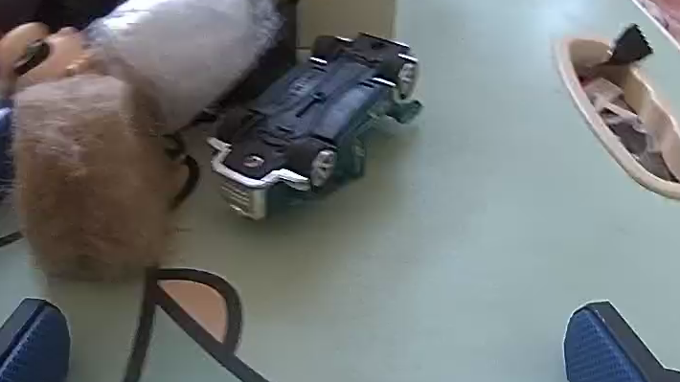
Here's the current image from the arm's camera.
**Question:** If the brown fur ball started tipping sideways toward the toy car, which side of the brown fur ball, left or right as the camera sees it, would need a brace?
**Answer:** right

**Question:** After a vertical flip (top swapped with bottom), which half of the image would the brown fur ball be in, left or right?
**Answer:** left

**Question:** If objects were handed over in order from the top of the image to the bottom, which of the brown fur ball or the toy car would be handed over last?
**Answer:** the brown fur ball

